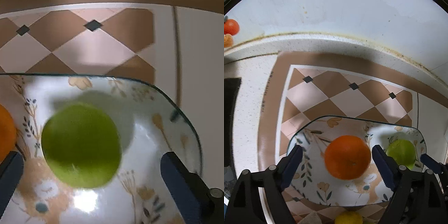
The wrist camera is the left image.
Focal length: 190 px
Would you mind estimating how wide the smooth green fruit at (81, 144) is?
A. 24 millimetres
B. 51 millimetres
B

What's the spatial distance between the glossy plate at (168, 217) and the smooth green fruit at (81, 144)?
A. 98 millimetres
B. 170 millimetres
A

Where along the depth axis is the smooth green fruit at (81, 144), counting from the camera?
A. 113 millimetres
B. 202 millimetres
A

